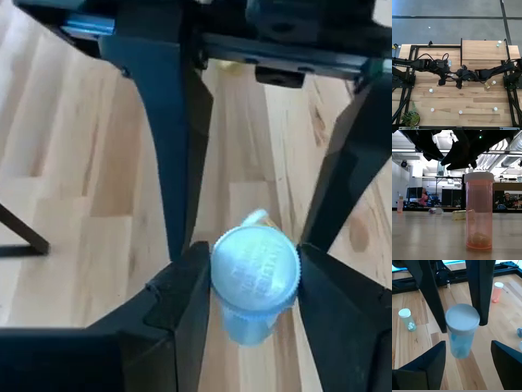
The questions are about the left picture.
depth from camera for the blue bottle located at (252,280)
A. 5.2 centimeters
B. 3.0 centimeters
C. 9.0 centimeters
C. 9.0 centimeters
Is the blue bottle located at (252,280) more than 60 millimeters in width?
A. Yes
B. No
B. No
